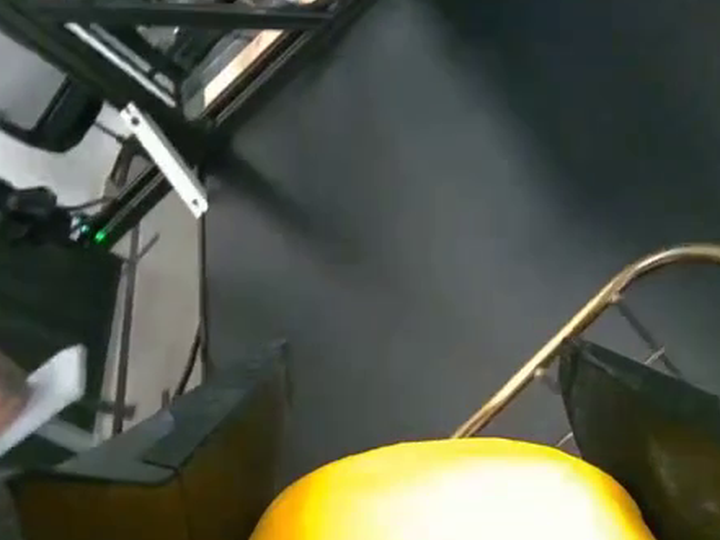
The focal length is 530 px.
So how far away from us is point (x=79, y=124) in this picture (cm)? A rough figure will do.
309 cm or so.
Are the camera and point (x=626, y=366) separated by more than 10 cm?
Nope
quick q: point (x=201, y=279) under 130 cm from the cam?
Yep
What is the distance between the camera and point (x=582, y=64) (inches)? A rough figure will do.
Maybe 14 in.
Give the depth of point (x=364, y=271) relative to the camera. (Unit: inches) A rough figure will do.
About 16 in from the camera.
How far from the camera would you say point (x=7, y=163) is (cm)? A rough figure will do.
Looks like 297 cm.
